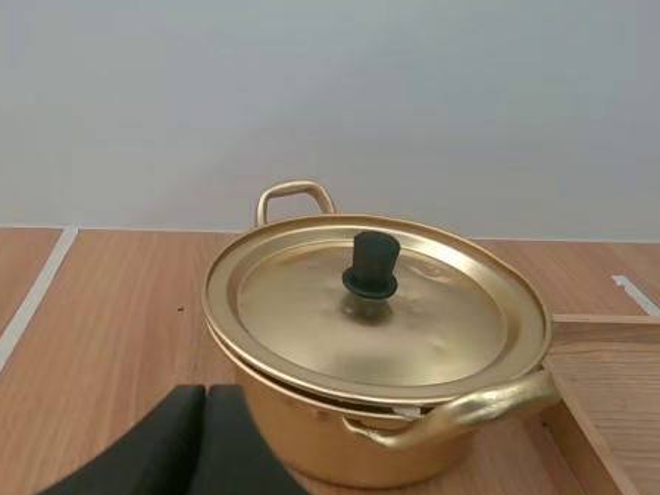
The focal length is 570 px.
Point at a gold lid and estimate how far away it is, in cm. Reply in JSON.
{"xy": [463, 326], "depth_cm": 26.6}
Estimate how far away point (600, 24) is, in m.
0.411
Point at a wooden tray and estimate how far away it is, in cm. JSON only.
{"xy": [640, 426], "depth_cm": 30.0}
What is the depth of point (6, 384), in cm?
32.3
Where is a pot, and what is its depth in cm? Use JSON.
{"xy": [379, 338], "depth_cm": 25.2}
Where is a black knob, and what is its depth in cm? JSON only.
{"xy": [369, 276], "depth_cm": 27.4}
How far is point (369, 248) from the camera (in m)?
0.271
